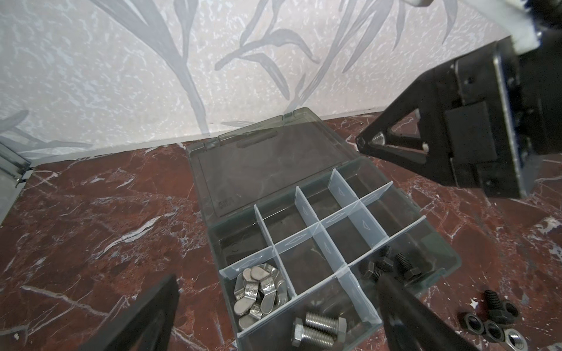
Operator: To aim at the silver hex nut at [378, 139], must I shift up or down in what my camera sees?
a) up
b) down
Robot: a
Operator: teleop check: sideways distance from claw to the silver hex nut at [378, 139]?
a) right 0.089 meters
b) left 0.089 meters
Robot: a
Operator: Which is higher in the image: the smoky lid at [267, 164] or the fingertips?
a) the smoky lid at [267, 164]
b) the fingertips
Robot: a
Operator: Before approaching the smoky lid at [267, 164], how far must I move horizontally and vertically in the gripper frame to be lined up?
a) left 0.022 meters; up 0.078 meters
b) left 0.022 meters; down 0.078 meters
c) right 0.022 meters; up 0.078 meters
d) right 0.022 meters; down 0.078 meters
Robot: b
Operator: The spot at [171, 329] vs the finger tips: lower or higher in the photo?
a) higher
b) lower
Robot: b
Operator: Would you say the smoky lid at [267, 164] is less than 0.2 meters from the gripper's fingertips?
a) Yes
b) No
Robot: b
